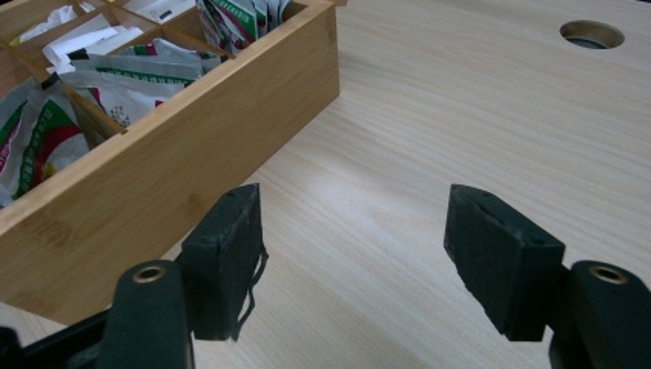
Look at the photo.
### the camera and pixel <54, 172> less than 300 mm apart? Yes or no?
Yes.

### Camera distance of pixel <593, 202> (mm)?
Pixel <593, 202> appears at a camera distance of 198 mm.

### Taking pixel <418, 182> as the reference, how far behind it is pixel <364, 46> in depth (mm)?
The difference in camera distance, pixel <364, 46> minus pixel <418, 182>, is 99 mm.

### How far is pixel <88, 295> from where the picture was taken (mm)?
Pixel <88, 295> appears at a camera distance of 166 mm.

